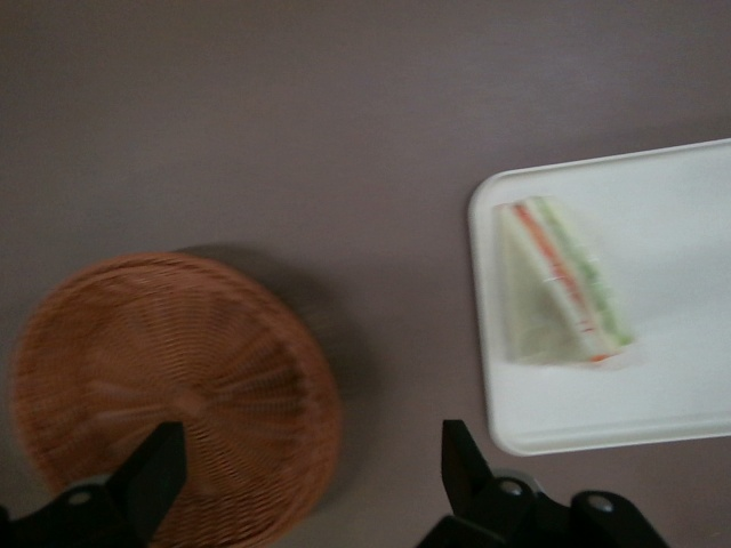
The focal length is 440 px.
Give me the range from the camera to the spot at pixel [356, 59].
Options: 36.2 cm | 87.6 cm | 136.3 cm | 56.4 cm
36.2 cm
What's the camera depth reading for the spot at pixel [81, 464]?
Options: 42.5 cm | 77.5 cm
42.5 cm
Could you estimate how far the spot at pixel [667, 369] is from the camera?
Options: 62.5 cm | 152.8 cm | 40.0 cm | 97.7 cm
40.0 cm
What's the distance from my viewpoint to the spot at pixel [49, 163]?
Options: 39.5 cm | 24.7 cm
39.5 cm
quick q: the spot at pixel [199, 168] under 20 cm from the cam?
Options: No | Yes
No
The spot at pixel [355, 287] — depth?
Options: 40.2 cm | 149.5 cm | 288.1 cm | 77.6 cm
40.2 cm
